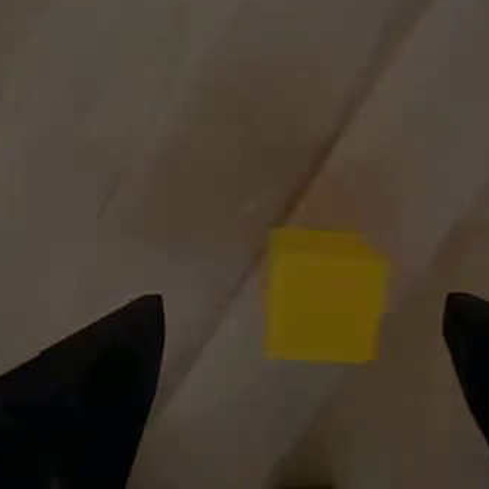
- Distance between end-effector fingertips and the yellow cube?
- 0.5 inches
